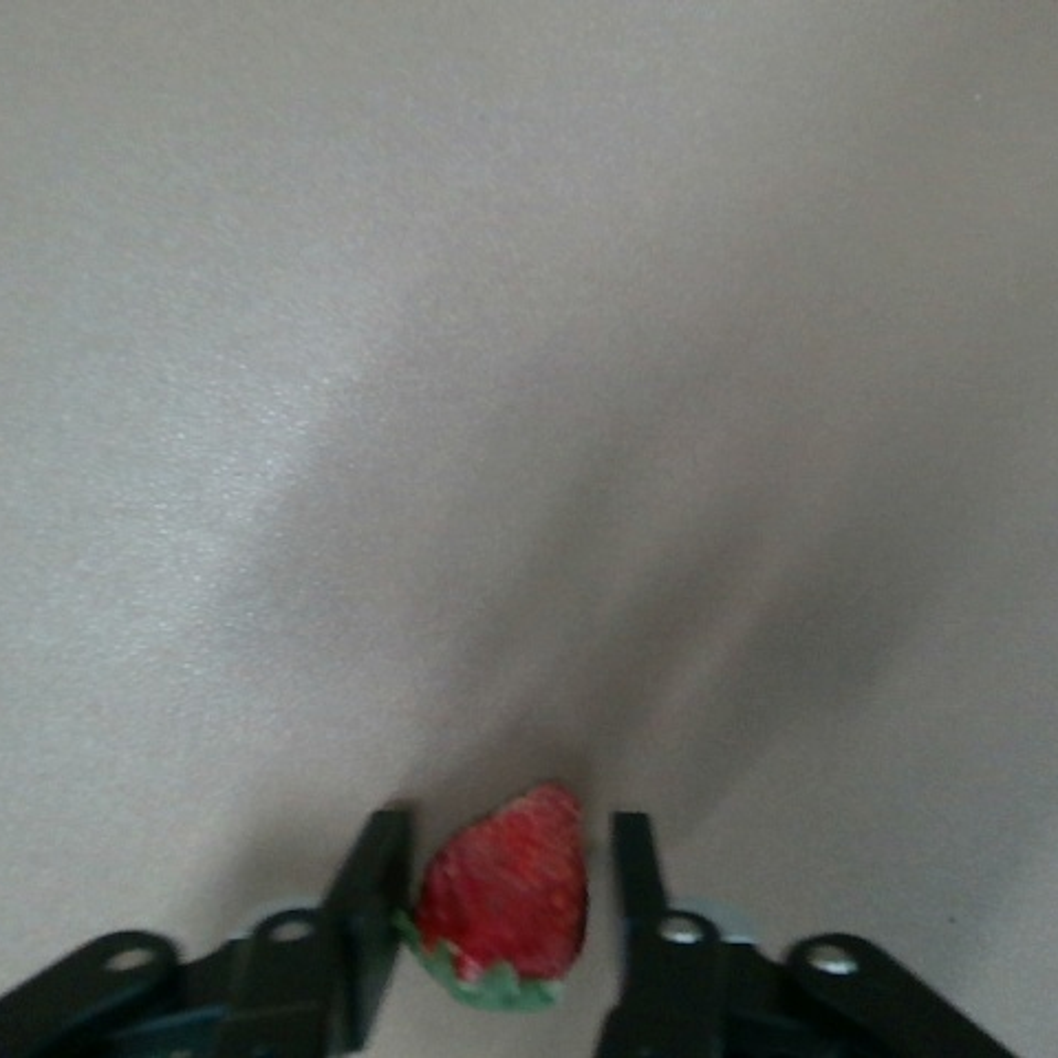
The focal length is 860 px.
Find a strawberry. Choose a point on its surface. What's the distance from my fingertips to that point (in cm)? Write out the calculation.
Where the fingertips would meet: at (508, 861), depth ~ 16.4 cm
Strawberry: at (494, 926), depth ~ 13.1 cm
Forward = object depth - fingertip depth = 13.1 - 16.4 = -3.3 cm
Right of the fingertips ~ 0.0 cm
Down from the fingertips ~ -0.2 cm
Straight-line distance = sqrt(forward**2 + right**2 + down**2) = sqrt((-3.3)**2 + 0.0**2 + (-0.2)**2) = 3.3 cm
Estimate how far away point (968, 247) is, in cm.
16.7
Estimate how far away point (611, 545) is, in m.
0.160
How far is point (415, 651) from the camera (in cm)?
15.6
